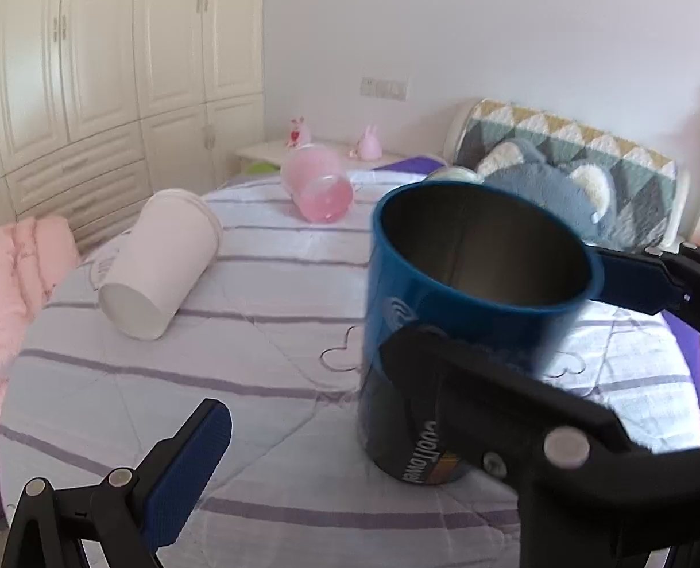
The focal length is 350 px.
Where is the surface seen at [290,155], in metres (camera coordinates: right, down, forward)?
(-0.062, -0.132, 0.345)

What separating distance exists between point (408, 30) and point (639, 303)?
1.455 meters

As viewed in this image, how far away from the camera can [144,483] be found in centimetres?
6.4

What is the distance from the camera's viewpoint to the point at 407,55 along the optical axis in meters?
1.187

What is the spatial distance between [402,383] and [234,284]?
204 mm

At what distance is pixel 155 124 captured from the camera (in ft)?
5.013

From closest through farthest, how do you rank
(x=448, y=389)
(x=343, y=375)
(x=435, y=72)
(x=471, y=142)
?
(x=448, y=389)
(x=343, y=375)
(x=471, y=142)
(x=435, y=72)

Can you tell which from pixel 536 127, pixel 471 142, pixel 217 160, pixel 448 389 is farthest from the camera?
pixel 217 160

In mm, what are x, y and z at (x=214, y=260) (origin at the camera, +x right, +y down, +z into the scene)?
(-114, -20, 283)

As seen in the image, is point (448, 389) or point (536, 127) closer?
point (448, 389)

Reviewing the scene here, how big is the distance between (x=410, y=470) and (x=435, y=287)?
0.083m

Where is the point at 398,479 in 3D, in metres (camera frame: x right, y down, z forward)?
(0.019, 0.082, 0.132)

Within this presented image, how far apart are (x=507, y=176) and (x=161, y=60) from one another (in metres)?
1.746

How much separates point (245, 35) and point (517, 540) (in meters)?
2.274

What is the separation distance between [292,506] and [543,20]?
1305 mm

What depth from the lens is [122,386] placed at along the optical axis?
17.1cm

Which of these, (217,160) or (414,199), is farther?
(217,160)

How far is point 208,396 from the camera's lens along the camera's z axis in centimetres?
17.0

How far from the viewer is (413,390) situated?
2.99 inches

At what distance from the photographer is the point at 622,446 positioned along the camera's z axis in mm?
35

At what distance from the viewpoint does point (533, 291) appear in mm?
116

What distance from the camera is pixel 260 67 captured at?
180.1cm
